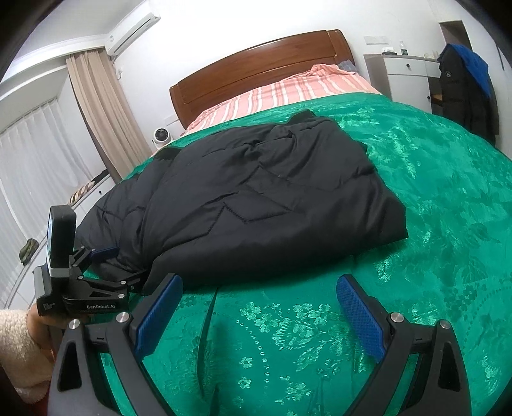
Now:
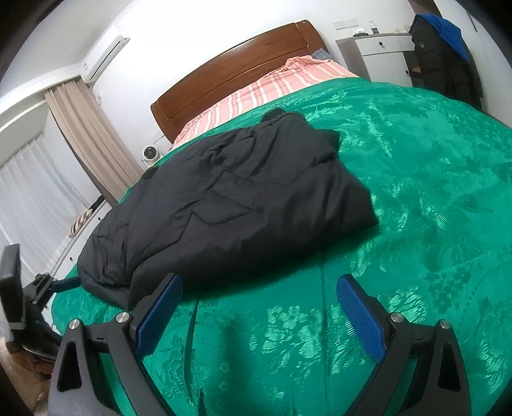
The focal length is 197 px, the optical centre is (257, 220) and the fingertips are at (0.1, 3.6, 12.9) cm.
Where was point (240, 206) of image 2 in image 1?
[277, 205]
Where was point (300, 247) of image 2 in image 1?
[336, 251]
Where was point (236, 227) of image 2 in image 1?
[275, 226]
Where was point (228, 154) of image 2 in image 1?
[264, 150]
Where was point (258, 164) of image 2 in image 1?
[296, 166]
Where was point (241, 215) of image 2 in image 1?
[279, 215]
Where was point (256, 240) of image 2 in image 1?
[297, 240]
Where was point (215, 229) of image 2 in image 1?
[250, 226]
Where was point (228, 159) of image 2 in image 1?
[264, 156]
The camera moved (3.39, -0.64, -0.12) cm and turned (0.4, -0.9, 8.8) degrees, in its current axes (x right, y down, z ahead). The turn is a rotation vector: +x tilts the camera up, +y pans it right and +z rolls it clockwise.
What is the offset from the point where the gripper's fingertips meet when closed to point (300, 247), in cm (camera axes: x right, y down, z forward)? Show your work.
Same point in image 1: (336, 251)
Lens distortion: too large to triangulate
Depth by eye: about 13.5 cm
Right of the camera = (x - centre x) * depth / focal length = (300 - 257) * 13.5 / 197 = 2.9 cm
Down from the camera = (y - centre y) * depth / focal length = (247 - 220) * 13.5 / 197 = 1.9 cm
From the fingertips = (right, down, depth) - fingertips = (2.9, 1.9, 13.5) - (0.1, 3.6, 12.9) = (2.8, -1.7, 0.6) cm
Is that point where the fingertips would close? maybe
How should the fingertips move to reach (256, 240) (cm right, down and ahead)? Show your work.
Same point in image 1: (297, 240)
Lens distortion: small
Corrected for the turn = (297, 240) rotated by (-0.4, 0.9, -8.8) degrees = (303, 235)
Shift in x = 303 - 256 = 47 px
Pixels from centre = 303 - 257 = 46 px
Depth = (focal length * move right - pixels from centre * move ahead) / shift = (197 * 3.39 - 46 * (-0.12)) / 47 = (667.83 - (-5.52)) / 47 = 673.35 / 47 = 14.3 cm
Right of the camera = (x - centre x) * depth / focal length = (256 - 257) * 14.3 / 197 = -0.1 cm
Down from the camera = (y - centre y) * depth / focal length = (240 - 220) * 14.3 / 197 = 1.5 cm
From the fingertips = (right, down, depth) - fingertips = (-0.1, 1.5, 14.3) - (0.1, 3.6, 12.9) = (-0.2, -2.1, 1.4) cm
Is that point where the fingertips would close? no
